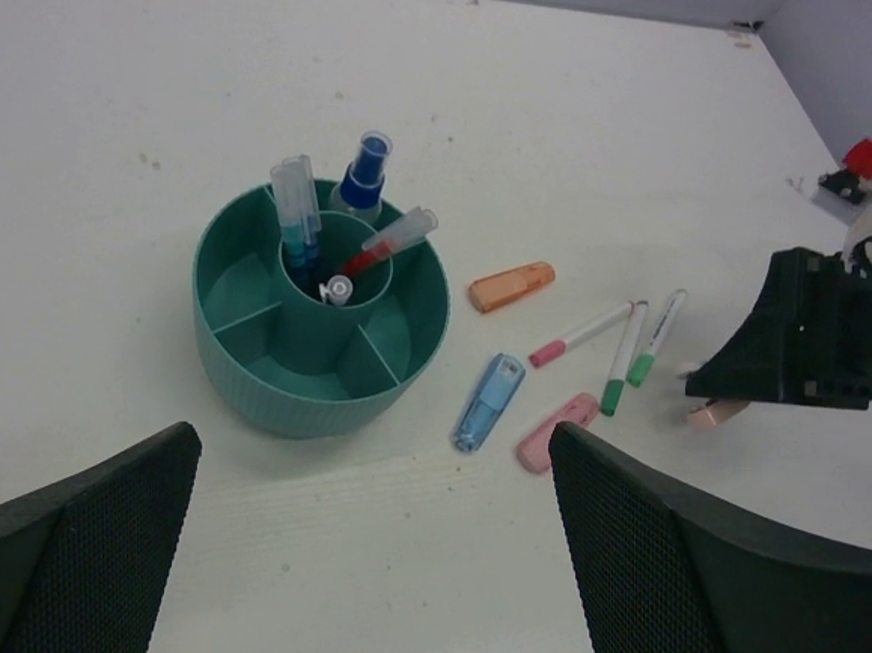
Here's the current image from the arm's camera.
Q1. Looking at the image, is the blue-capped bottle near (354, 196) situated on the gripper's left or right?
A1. left

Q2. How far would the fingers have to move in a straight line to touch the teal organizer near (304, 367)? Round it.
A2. 23 cm

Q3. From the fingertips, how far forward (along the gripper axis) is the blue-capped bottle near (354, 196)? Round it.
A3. 21 cm

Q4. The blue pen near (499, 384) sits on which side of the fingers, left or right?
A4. right

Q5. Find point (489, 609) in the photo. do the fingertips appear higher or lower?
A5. higher

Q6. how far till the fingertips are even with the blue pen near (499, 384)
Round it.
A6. 20 cm

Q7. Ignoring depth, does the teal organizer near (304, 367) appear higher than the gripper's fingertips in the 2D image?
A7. yes

